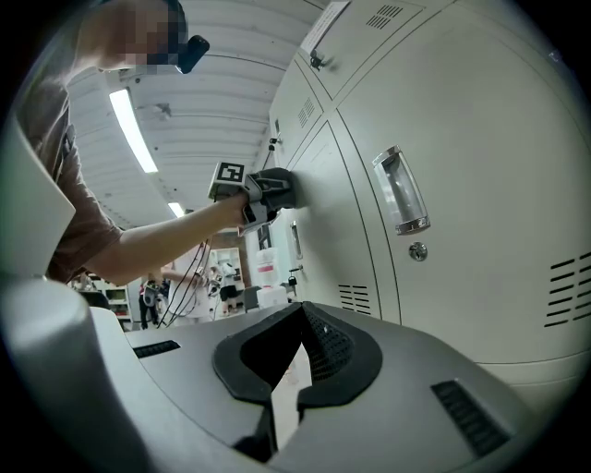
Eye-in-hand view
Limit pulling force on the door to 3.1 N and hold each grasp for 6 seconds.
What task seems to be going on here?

Handling or opening metal cabinet doors

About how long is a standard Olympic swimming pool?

A standard Olympic swimming pool is 50 metres long.

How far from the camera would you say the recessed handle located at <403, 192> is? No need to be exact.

6 in

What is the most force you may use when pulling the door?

3.1 N

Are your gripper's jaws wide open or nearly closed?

Nearly closed, with a narrow gap

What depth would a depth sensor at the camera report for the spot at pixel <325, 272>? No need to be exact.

11 in

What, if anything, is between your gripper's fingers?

A thin, flat white piece is visible between the black fingers.

